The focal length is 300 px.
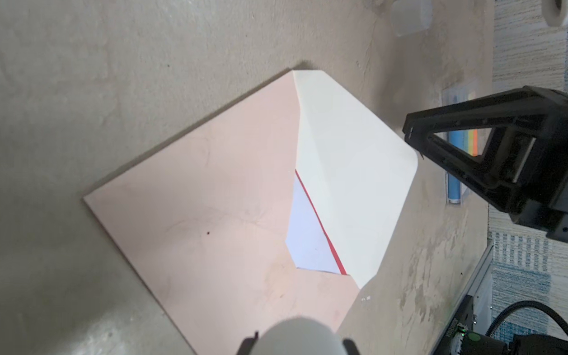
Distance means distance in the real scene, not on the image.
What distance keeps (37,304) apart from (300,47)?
0.502 ft

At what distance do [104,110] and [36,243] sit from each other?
0.141ft

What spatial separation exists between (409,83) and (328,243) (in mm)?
172

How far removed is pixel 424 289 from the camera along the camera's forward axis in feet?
1.112

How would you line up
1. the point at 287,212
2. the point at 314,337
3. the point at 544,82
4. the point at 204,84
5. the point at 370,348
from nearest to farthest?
the point at 314,337, the point at 204,84, the point at 287,212, the point at 370,348, the point at 544,82

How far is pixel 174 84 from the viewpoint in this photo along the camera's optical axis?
0.398ft

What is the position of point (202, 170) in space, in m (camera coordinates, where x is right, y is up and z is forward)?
(-0.034, 0.003, 0.130)

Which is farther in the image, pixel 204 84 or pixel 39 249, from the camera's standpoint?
pixel 204 84

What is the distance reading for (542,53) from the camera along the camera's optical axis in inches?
20.81

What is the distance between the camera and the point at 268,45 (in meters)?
0.154

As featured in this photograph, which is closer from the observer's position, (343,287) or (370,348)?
(343,287)

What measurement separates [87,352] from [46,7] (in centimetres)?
10.2

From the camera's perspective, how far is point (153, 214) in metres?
0.117

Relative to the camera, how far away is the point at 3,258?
8.9cm

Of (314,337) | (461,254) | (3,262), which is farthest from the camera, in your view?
(461,254)

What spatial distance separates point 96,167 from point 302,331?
83mm

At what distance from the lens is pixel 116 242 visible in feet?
0.357

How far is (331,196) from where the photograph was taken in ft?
0.648

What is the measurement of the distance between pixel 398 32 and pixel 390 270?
0.638ft

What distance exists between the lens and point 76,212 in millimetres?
101

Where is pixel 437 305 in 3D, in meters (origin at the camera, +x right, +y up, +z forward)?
(0.196, -0.152, 0.372)

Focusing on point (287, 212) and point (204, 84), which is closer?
point (204, 84)

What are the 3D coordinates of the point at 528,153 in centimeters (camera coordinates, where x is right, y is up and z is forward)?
(14.7, 1.4, 17.5)
